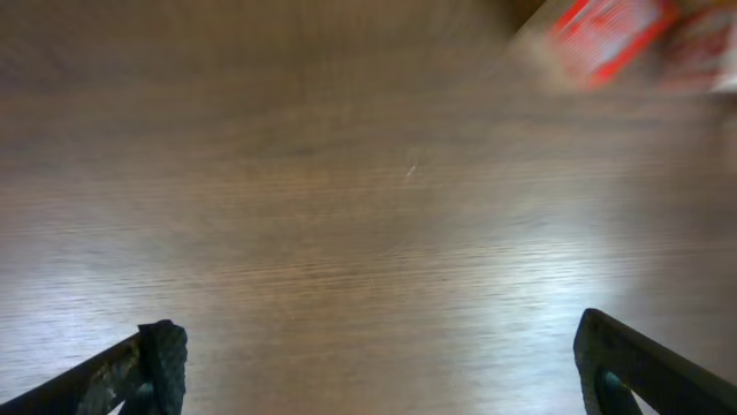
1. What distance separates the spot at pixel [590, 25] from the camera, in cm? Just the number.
13.3
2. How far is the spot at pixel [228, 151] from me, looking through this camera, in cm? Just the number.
16.6
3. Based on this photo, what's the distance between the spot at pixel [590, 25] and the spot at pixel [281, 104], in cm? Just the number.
12.2
